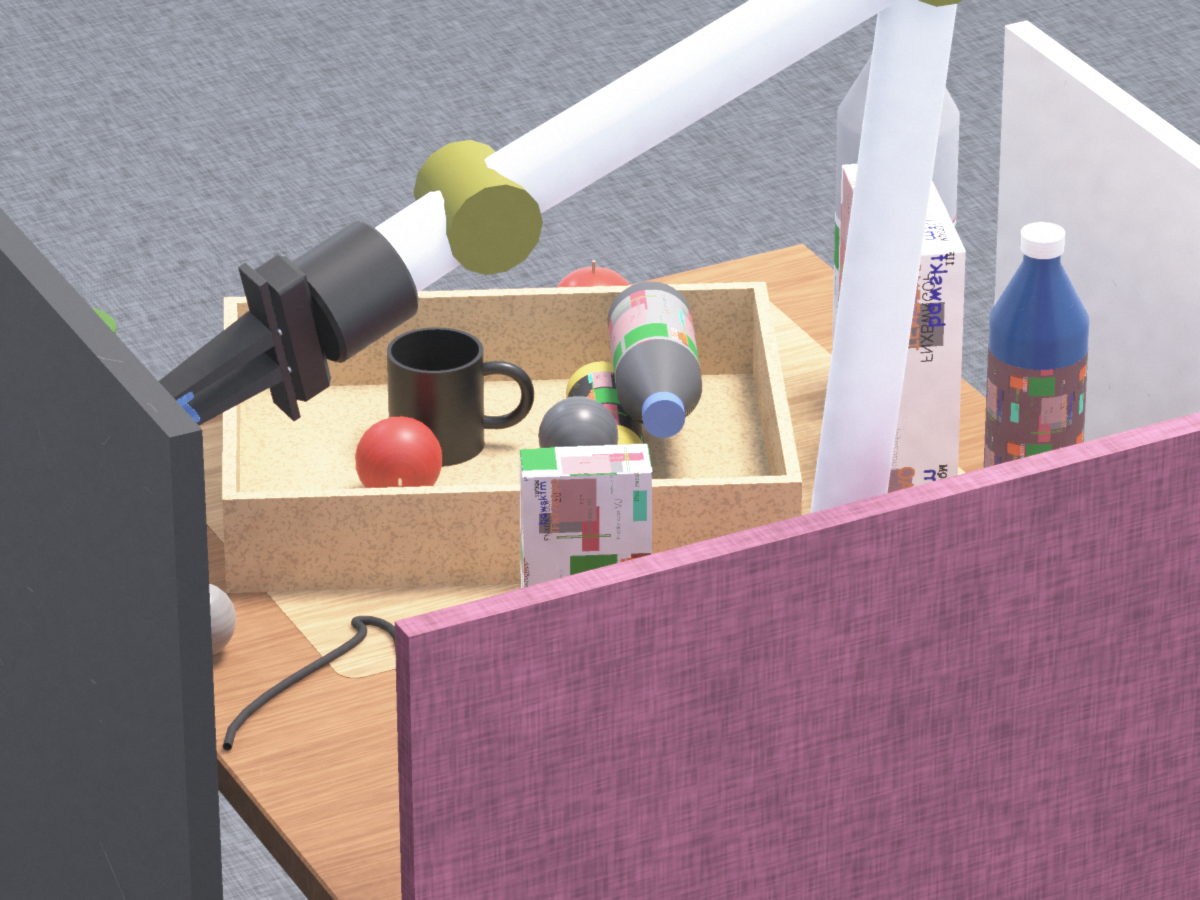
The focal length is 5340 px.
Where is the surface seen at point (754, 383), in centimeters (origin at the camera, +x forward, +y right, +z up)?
(396.6, 11.5, 4.9)

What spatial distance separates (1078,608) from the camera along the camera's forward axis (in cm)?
336.4

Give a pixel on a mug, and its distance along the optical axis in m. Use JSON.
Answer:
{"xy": [449, 388], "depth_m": 3.827}

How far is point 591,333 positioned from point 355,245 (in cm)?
74.3

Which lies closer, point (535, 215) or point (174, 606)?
point (174, 606)

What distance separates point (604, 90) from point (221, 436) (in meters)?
0.733

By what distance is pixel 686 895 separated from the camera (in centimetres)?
331.9

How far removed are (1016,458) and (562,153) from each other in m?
0.618

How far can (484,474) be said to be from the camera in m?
3.847

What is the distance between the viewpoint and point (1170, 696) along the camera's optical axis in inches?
135.23

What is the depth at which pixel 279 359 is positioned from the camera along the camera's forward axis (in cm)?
322.6

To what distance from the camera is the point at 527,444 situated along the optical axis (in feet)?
12.749

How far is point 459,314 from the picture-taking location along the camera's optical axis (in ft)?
12.928

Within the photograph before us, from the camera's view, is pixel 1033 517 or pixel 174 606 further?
pixel 1033 517

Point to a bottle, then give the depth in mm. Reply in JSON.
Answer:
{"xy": [654, 356], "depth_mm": 3791}

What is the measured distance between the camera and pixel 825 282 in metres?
4.115

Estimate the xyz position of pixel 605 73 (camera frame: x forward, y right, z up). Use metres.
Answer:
(6.270, 0.006, 0.442)

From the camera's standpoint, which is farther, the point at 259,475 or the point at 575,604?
the point at 259,475

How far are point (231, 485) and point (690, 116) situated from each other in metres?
0.583
